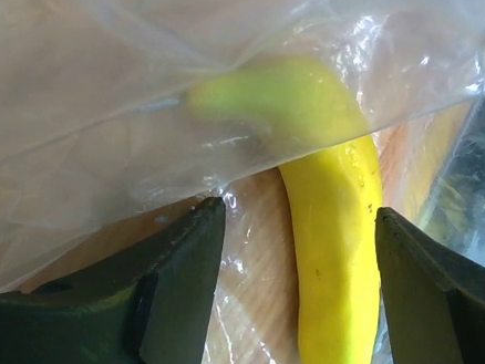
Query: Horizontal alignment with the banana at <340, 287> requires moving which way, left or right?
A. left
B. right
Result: B
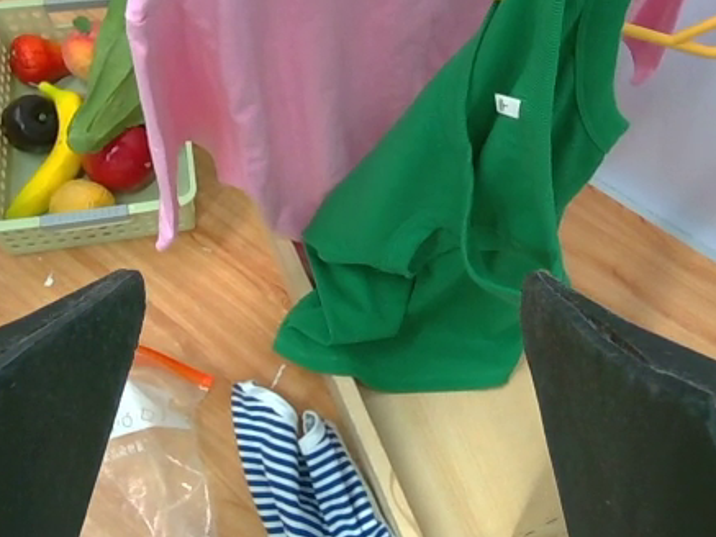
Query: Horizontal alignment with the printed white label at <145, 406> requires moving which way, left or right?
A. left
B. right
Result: A
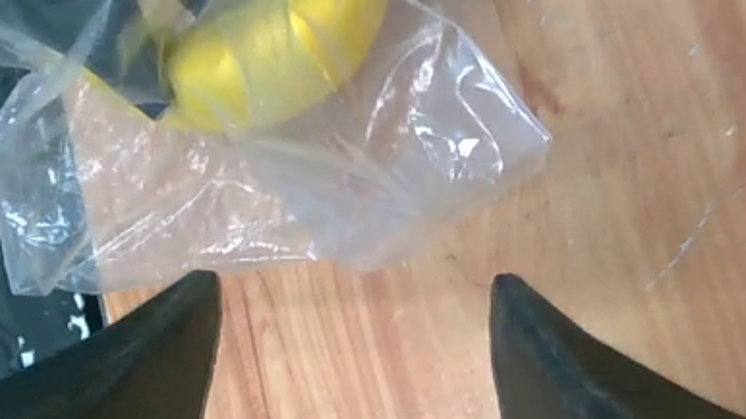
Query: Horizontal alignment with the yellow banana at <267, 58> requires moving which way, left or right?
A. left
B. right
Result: A
